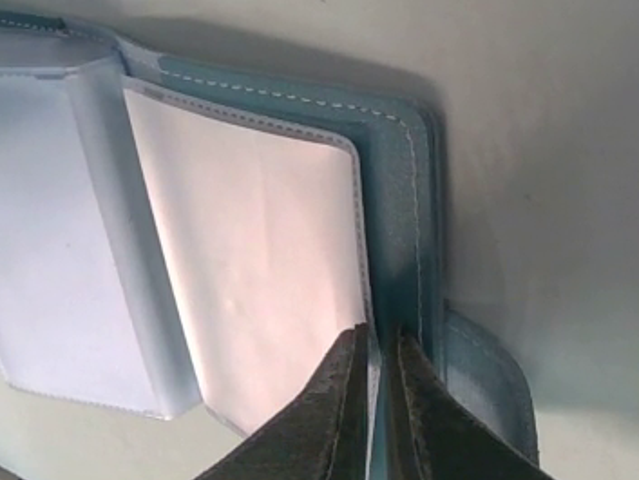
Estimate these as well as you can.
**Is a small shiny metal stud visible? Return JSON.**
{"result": false}

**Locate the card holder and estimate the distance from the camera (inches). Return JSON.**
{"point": [415, 185], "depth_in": 5}

